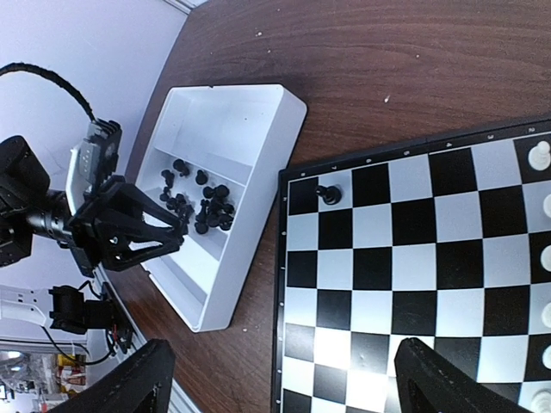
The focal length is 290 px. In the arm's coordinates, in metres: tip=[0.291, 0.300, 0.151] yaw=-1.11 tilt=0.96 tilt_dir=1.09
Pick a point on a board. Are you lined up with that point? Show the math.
Board: at (425, 253)
Where the gripper would land if it went straight down: (397, 322)
Error right in the image ≈ 0.024 m
Error up in the image ≈ 0.046 m
Image right, in the arm's axes = (cos(yaw), sin(yaw)) = (cos(-1.11), sin(-1.11)) = (0.445, -0.896)
Image up, in the arm's axes = (-sin(yaw), cos(yaw)) = (0.896, 0.445)
Move = error right * image right + error up * image up = 0.024 * (0.445, -0.896) + 0.046 * (0.896, 0.445) = (0.052, -0.001) m
Goal = tip + move = (0.291, 0.300) + (0.052, -0.001) = (0.343, 0.299) m
Distance to move = sqrt(0.052^2 + (-0.001)^2) = 0.052 m
Lined up (within 0.02 m)? 0.052 >= 0.02, so no
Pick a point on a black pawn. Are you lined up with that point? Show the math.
Black pawn: at (330, 194)
Where the gripper would land if it went straight down: (397, 322)
Error right in the image ≈ -0.042 m
Error up in the image ≈ 0.100 m
Image right, in the arm's axes = (cos(yaw), sin(yaw)) = (cos(-1.11), sin(-1.11)) = (0.445, -0.896)
Image up, in the arm's axes = (-sin(yaw), cos(yaw)) = (0.896, 0.445)
Move = error right * image right + error up * image up = -0.042 * (0.445, -0.896) + 0.100 * (0.896, 0.445) = (0.071, 0.082) m
Goal = tip + move = (0.291, 0.300) + (0.071, 0.082) = (0.362, 0.382) m
Distance to move = sqrt(0.071^2 + 0.082^2) = 0.108 m
Lined up (within 0.02 m)? 0.108 >= 0.02, so no
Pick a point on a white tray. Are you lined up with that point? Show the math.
White tray: at (234, 132)
Where the gripper would land if it went straight down: (397, 322)
Error right in the image ≈ -0.180 m
Error up in the image ≈ 0.221 m
Image right, in the arm's axes = (cos(yaw), sin(yaw)) = (cos(-1.11), sin(-1.11)) = (0.445, -0.896)
Image up, in the arm's axes = (-sin(yaw), cos(yaw)) = (0.896, 0.445)
Move = error right * image right + error up * image up = -0.180 * (0.445, -0.896) + 0.221 * (0.896, 0.445) = (0.118, 0.260) m
Goal = tip + move = (0.291, 0.300) + (0.118, 0.260) = (0.409, 0.560) m
Distance to move = sqrt(0.118^2 + 0.260^2) = 0.286 m
Lined up (within 0.02 m)? 0.286 >= 0.02, so no
